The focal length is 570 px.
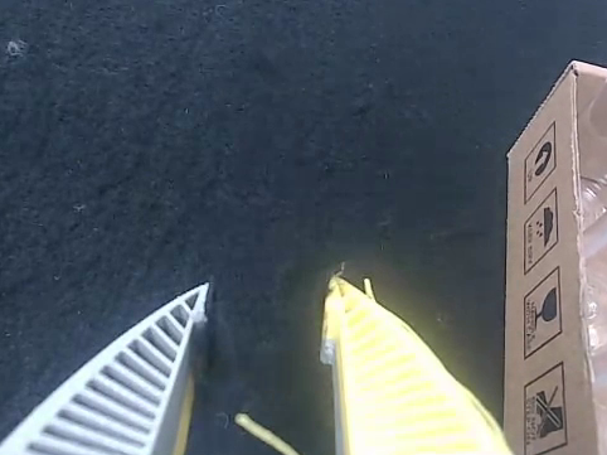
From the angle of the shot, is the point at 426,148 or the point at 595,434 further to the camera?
the point at 426,148

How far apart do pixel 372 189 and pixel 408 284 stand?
0.131ft

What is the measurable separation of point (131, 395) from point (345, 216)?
0.12m

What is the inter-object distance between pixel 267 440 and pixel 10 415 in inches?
2.75

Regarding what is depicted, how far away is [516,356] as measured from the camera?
16.6cm

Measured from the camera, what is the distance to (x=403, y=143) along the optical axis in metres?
0.22

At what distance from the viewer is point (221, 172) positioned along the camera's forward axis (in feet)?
0.68

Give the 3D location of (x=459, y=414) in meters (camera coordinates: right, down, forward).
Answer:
(0.025, 0.030, 0.092)

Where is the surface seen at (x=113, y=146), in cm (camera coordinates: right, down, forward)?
(-7.1, -3.0, 21.1)

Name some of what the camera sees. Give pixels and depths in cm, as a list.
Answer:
- box (545,294): 15.9 cm

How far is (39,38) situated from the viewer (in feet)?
0.80

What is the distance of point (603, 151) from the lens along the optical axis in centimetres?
20.2

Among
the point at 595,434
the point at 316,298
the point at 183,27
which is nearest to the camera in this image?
the point at 595,434

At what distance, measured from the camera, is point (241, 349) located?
0.553 feet

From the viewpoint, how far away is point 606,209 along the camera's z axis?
0.21m

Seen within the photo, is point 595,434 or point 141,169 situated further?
point 141,169

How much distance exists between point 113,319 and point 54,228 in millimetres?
41

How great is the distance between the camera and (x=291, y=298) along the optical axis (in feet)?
0.59
